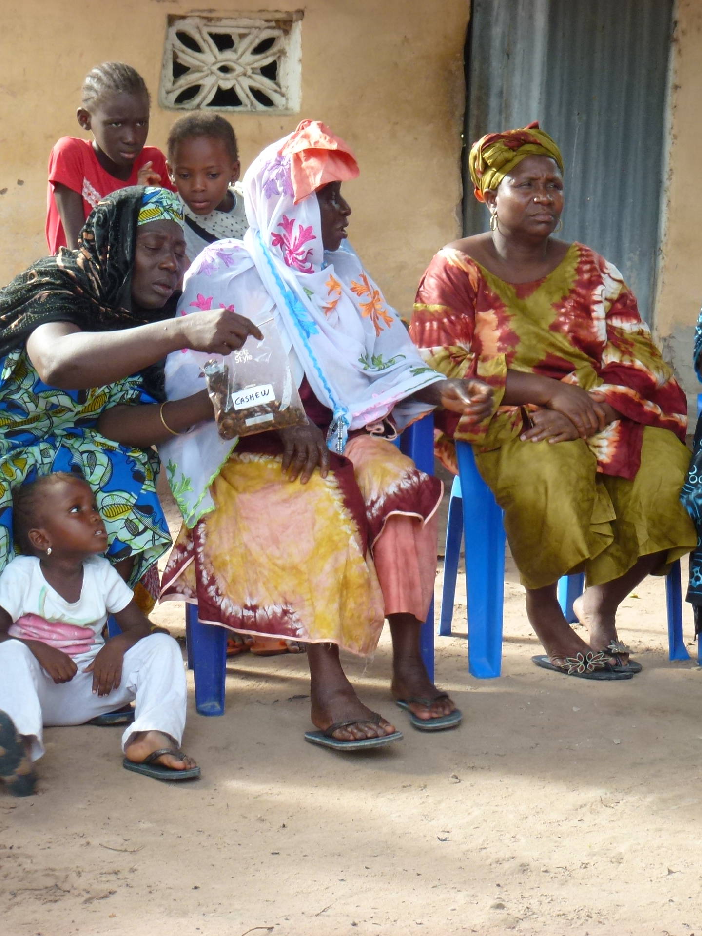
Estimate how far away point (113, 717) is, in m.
3.719
